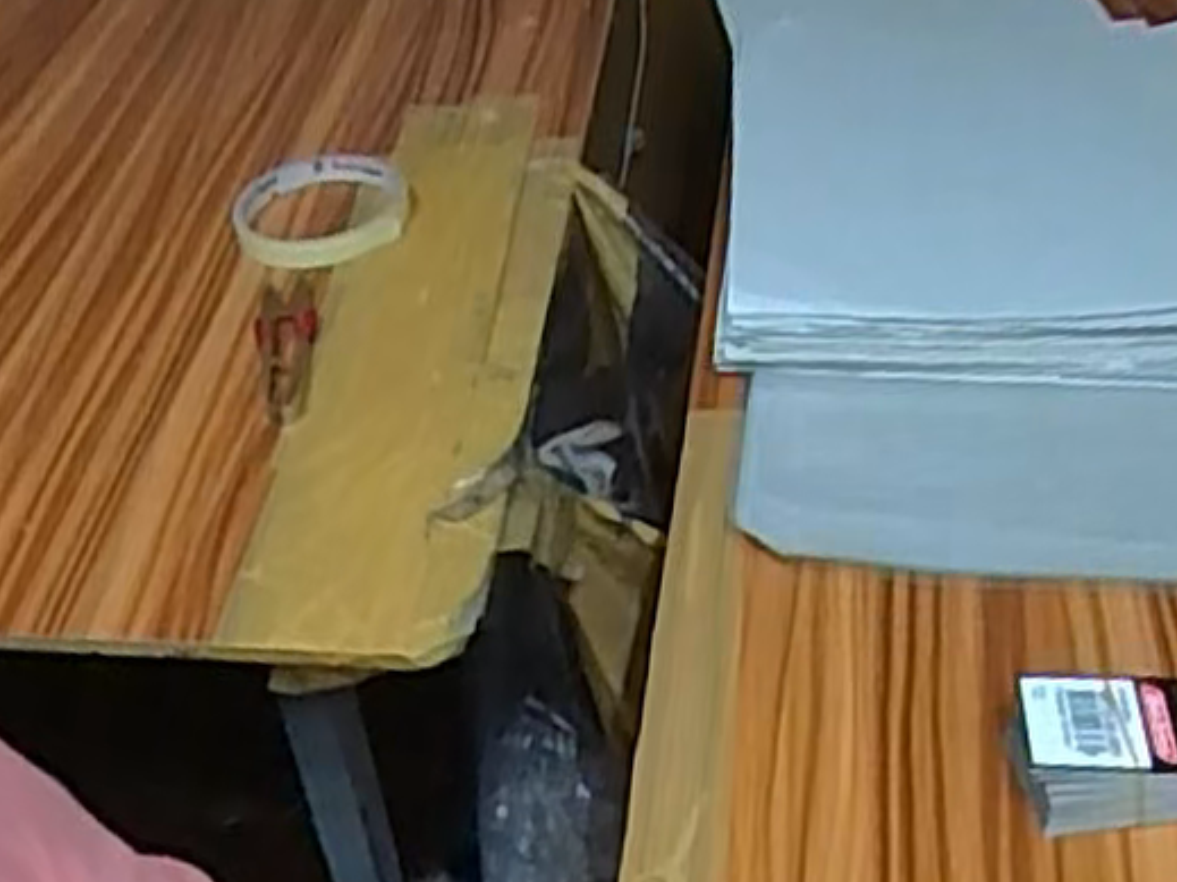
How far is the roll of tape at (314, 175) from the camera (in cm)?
75.6
